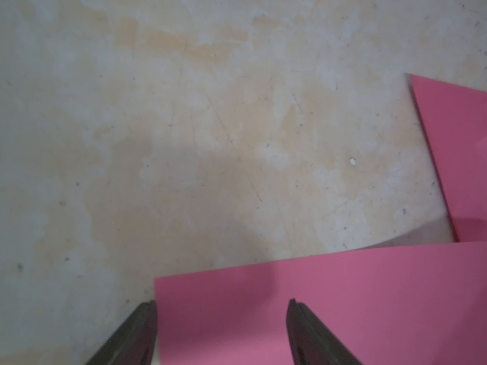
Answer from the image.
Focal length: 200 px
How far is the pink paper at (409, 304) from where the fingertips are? About 118 mm.
